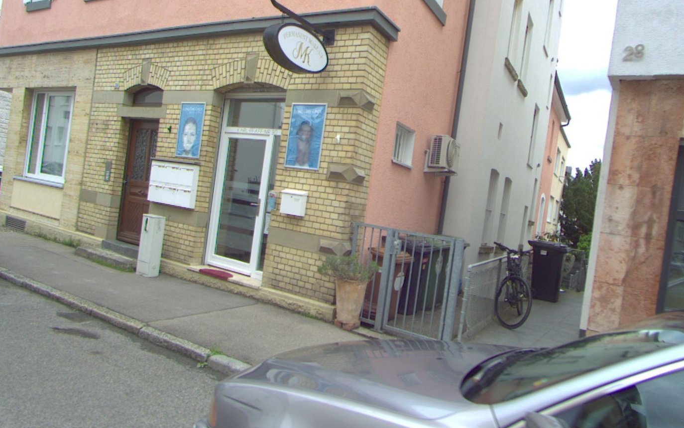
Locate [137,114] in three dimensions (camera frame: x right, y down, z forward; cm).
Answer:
(-367, -171, 914)

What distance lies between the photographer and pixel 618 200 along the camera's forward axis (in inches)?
176

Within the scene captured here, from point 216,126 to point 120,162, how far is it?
102 inches

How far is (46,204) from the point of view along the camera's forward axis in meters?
10.9

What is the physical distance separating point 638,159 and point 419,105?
13.0ft

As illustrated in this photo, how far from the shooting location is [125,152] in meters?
9.49

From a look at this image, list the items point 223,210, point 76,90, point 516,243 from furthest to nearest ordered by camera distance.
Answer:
1. point 516,243
2. point 76,90
3. point 223,210

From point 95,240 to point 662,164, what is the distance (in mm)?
9221

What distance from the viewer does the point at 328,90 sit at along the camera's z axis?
6569mm

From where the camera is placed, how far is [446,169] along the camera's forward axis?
27.0ft

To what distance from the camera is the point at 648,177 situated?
14.1 ft

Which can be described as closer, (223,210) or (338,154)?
(338,154)

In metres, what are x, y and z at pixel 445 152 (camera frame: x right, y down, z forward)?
(1.74, -0.99, 8.17)

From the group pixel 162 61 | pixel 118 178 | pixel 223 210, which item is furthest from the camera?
pixel 118 178

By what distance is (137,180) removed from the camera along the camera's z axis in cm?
984

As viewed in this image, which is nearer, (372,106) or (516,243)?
(372,106)

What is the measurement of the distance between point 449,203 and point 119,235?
6.29 meters

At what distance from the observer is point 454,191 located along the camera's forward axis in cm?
942

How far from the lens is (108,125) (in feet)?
31.7

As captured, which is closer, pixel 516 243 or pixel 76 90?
pixel 76 90

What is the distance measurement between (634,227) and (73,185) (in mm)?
9986

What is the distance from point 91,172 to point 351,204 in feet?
20.3

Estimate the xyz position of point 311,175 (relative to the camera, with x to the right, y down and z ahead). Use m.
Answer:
(-0.40, -0.50, 6.67)
